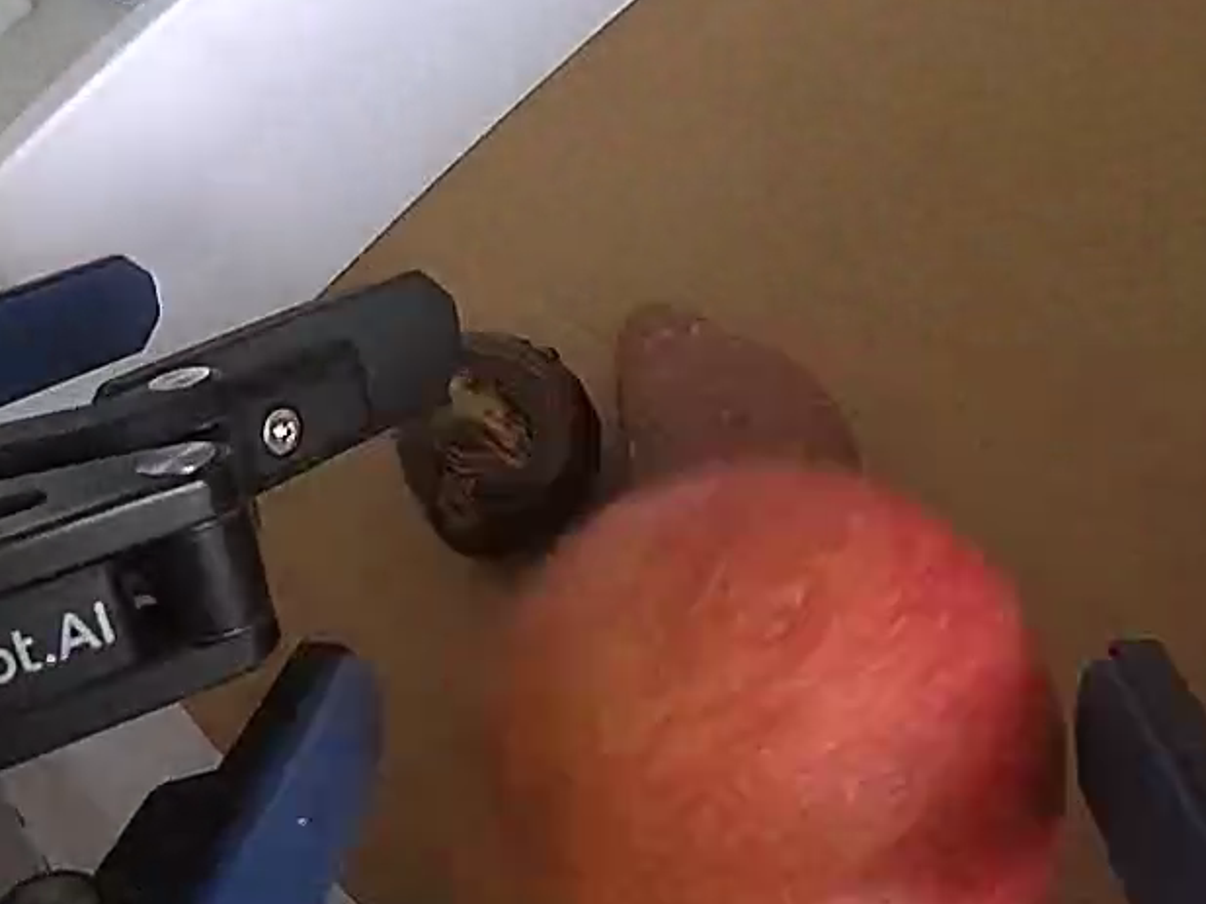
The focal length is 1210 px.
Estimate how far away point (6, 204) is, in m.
0.226
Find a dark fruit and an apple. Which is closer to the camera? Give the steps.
Dark fruit: pixel (502, 463), depth ≈ 23.4 cm
Apple: pixel (773, 727), depth ≈ 9.9 cm
Depths: 9.9 < 23.4
Closer: apple
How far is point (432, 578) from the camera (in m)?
0.242
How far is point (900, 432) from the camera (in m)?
0.237
